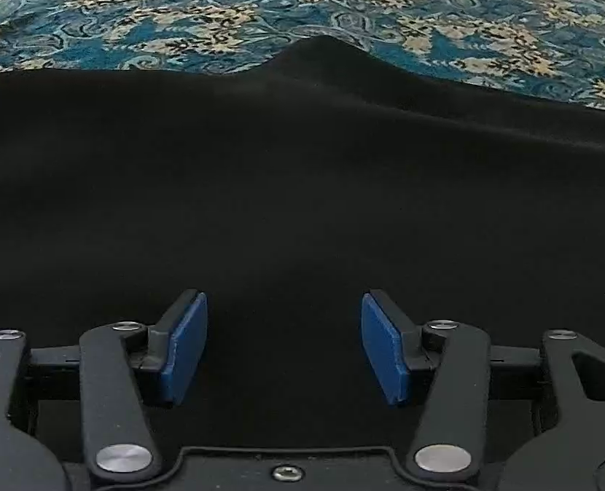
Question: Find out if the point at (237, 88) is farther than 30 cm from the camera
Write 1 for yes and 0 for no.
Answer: 0

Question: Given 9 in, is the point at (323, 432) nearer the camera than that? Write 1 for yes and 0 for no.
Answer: 1

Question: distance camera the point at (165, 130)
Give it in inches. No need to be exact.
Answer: I'd estimate 9 in.

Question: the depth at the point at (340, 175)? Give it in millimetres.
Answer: Close to 231 mm.

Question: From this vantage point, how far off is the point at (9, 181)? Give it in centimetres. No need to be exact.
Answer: About 20 cm from the camera.

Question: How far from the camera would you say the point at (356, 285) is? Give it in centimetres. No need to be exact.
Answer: The point at (356, 285) sits about 19 cm away.

